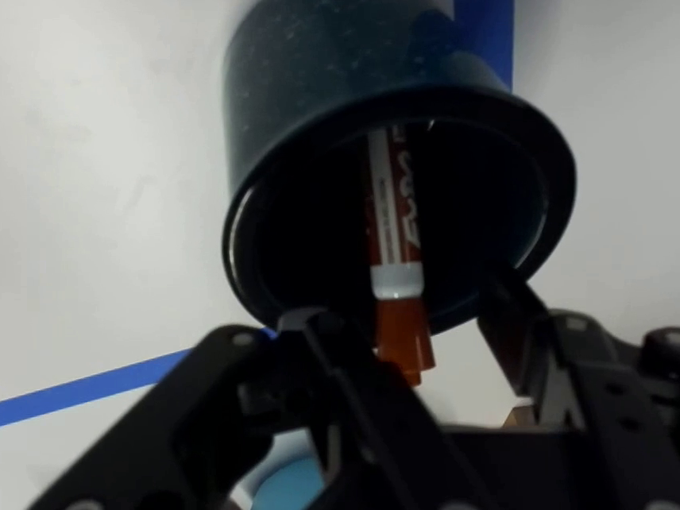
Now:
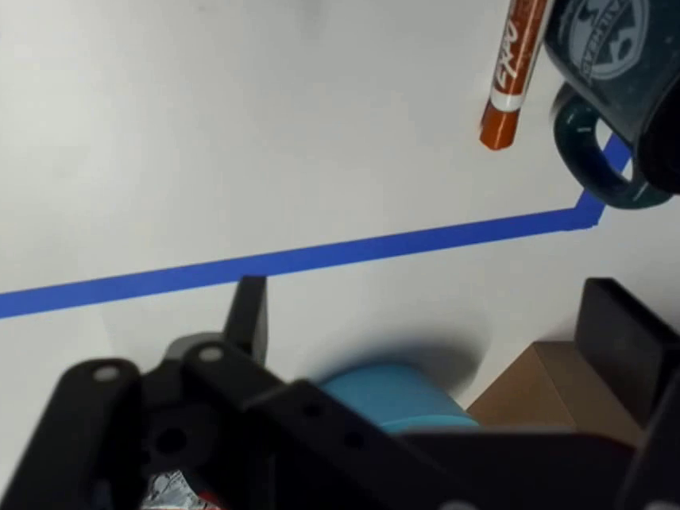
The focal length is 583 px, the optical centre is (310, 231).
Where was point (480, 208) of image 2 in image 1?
hidden
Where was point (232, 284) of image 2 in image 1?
[100, 400]
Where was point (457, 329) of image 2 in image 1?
hidden
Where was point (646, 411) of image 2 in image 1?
on the gripper
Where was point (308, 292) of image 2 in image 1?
hidden
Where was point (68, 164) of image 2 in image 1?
out of view
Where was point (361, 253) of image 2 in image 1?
hidden
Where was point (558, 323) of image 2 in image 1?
hidden
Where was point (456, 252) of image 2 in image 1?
hidden
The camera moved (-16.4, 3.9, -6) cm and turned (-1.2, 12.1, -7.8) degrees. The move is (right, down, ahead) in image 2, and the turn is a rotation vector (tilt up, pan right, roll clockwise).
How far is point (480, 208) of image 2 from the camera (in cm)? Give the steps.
In image 1: hidden, so can't triangulate
Depth ≈ 38.7 cm
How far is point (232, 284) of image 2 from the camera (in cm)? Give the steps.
In image 1: (100, 400)
Lens distortion: small
With the camera's turn undone = (100, 400) rotated by (1.2, -12.1, 7.8) degrees = (-75, 363)
Parallax in x = -75 - 232 = -307 px
Pixels from centre = -75 - 310 = -385 px
Depth = (focal length × move right - pixels from centre × move ahead) / parallax = (583 × (-16.4) - (-385) × (-6)) / (-307) = (-9561.2 - 2310) / (-307) = -11871.2 / (-307) = 38.7 cm
